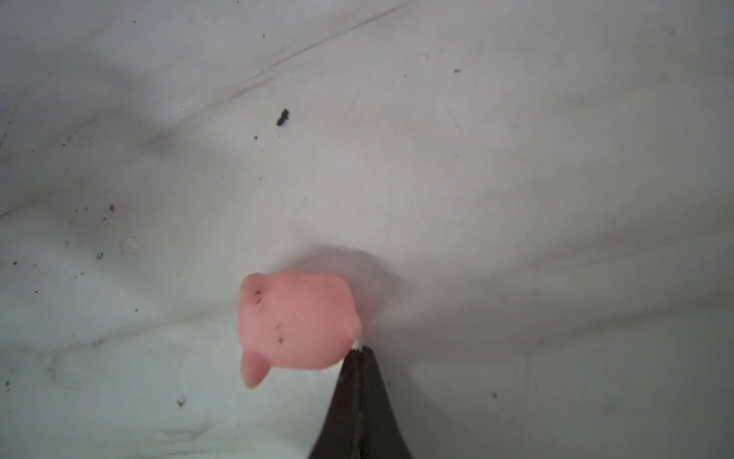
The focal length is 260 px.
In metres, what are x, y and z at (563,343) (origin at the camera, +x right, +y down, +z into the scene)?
(0.066, 0.038, 0.082)

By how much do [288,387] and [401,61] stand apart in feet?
0.44

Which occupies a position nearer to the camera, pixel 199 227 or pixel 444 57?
pixel 444 57

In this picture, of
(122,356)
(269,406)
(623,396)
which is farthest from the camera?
(122,356)

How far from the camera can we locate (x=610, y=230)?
0.266 ft

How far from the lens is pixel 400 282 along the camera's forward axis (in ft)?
0.32

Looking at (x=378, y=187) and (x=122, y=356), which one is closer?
(x=378, y=187)

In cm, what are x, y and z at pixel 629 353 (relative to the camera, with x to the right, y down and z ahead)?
(8.2, 3.9, 7.7)

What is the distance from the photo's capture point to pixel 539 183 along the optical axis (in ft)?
0.29

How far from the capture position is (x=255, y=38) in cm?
12.4

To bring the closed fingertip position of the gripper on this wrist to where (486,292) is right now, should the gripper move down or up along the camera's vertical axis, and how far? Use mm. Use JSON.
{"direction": "up", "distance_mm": 26}

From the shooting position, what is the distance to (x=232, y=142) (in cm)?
12.2

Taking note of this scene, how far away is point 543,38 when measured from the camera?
9.0 centimetres

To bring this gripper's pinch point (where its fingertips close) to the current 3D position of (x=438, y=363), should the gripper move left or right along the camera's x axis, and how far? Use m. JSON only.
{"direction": "right", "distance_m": 0.030}

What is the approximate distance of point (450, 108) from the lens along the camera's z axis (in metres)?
0.10

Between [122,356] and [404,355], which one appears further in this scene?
[122,356]

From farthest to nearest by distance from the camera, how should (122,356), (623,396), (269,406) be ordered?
(122,356) > (269,406) > (623,396)

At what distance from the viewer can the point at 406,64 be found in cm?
10.2

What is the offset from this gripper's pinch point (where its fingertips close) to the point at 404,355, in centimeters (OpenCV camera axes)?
(1.8, -0.2, 0.1)

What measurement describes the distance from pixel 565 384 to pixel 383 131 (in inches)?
3.99

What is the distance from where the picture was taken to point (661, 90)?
0.08m

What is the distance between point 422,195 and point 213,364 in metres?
0.12

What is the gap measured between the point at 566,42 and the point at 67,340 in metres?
0.27

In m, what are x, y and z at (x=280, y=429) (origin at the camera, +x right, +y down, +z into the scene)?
(-0.032, 0.083, 0.106)

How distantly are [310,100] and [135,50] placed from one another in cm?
11.9

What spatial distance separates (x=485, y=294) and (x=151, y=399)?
0.16m

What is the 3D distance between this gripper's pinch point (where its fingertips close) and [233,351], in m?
0.06
